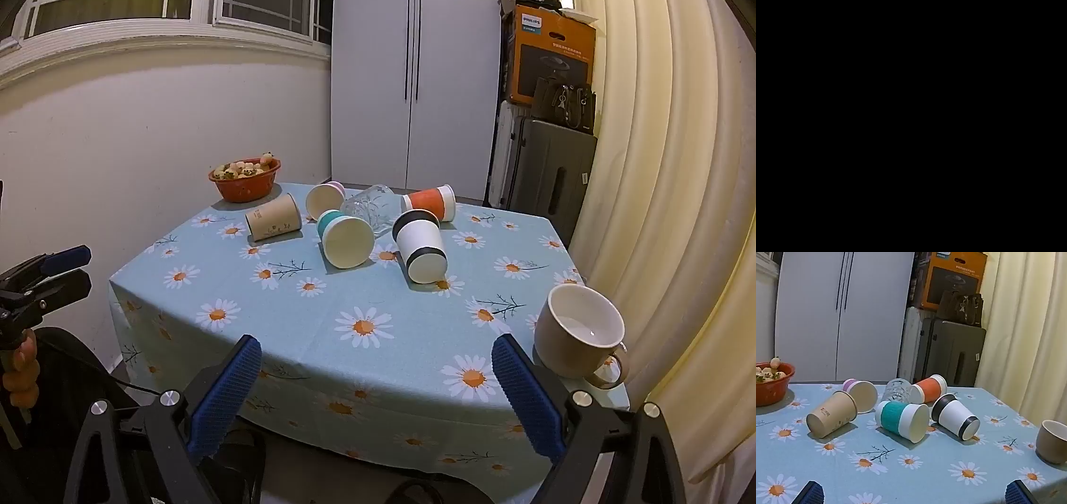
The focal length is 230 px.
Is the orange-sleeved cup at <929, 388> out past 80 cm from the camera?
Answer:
no
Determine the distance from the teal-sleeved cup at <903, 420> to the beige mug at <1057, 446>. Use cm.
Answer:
32.1 cm
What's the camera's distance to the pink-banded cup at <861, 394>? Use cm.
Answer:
50.1 cm
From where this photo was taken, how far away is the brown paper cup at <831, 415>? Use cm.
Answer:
39.1 cm
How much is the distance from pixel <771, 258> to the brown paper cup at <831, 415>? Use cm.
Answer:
148.7 cm
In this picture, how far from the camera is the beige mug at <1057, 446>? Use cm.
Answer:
38.3 cm
